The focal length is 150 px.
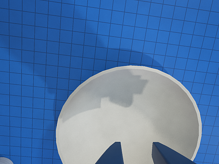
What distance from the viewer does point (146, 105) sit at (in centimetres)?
18.0

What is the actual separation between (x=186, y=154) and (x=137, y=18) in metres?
0.161

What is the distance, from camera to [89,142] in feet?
0.593

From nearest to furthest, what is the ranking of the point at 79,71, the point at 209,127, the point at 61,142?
the point at 61,142, the point at 79,71, the point at 209,127

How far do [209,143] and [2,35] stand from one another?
0.289 meters

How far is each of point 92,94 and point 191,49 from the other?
0.414 ft

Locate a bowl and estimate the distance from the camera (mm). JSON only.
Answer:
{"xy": [128, 117], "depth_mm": 182}

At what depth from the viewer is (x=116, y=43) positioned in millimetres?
168

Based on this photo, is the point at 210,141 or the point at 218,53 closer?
the point at 218,53

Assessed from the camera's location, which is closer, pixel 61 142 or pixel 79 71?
pixel 61 142

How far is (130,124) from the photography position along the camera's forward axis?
0.184 metres

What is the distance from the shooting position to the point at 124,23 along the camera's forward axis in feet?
0.538

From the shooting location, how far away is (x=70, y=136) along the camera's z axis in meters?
0.163

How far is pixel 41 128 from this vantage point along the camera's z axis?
18.5 centimetres

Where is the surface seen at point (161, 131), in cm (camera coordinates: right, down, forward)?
(6.5, 6.1, 18.4)

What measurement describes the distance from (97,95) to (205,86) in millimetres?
134

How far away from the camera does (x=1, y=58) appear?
0.166 m

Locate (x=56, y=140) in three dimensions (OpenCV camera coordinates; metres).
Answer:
(-0.053, 0.060, 0.149)
